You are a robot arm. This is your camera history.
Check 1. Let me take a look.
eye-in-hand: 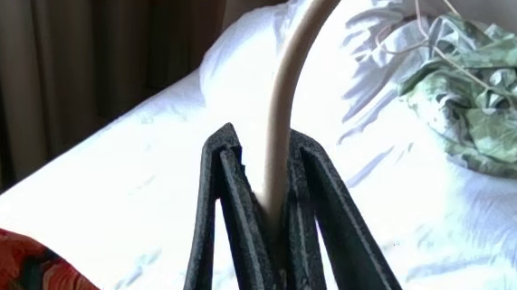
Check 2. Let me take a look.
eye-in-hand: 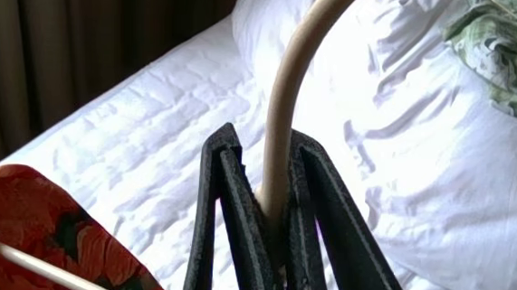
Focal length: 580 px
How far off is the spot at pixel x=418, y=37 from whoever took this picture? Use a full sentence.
The image puts the spot at pixel x=418, y=37 at a depth of 0.96 meters.

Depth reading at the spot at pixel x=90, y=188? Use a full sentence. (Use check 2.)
The depth at the spot at pixel x=90, y=188 is 1.00 meters.

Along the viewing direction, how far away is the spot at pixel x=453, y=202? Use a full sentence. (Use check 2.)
The camera sees the spot at pixel x=453, y=202 at a depth of 0.91 meters.

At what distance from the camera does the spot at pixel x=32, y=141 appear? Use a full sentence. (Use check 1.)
The image puts the spot at pixel x=32, y=141 at a depth of 1.76 meters.

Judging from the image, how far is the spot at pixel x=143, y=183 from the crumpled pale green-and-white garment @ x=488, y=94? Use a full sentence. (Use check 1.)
The spot at pixel x=143, y=183 and the crumpled pale green-and-white garment @ x=488, y=94 sit about 0.64 meters from each other.

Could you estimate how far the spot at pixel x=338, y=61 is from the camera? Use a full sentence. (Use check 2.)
The camera sees the spot at pixel x=338, y=61 at a depth of 1.04 meters.

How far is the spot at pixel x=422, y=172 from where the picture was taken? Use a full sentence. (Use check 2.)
The z-distance from the camera to the spot at pixel x=422, y=172 is 0.93 meters.

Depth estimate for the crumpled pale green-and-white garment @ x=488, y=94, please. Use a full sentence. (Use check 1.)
From where the picture was taken, the crumpled pale green-and-white garment @ x=488, y=94 is about 0.92 meters away.

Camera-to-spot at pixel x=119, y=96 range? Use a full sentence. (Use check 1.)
From where the picture was taken, the spot at pixel x=119, y=96 is about 2.07 meters away.

